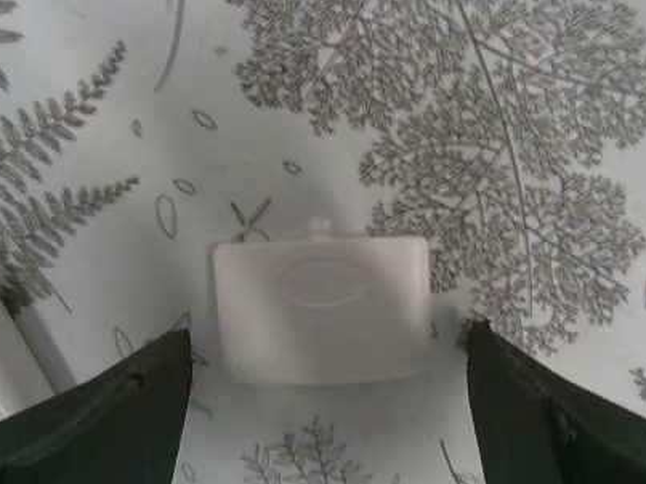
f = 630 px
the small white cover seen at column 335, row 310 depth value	15 cm.
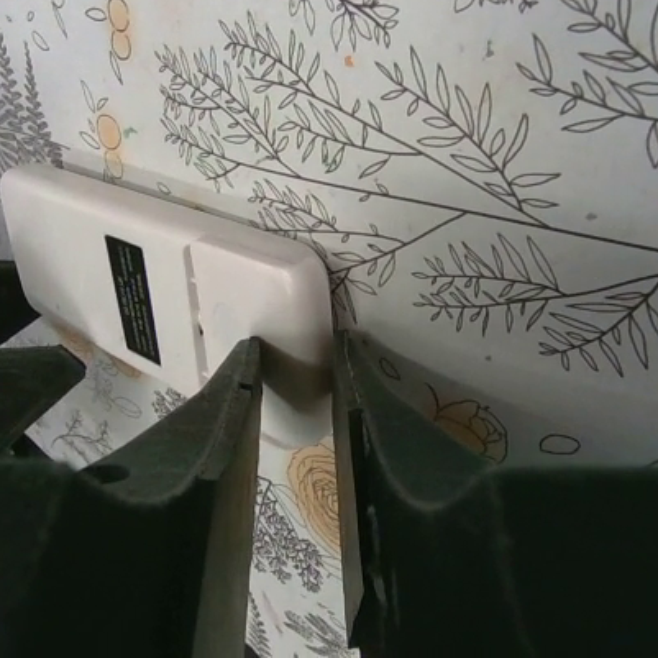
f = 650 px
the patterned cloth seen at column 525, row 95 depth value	10 cm.
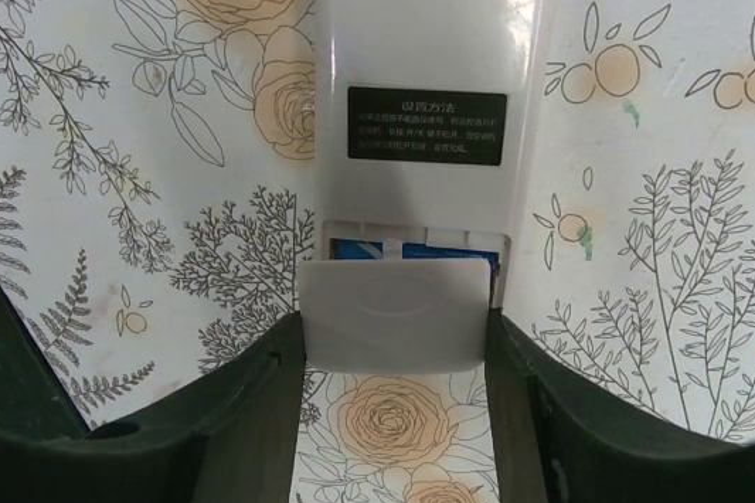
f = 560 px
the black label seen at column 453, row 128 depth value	13 cm.
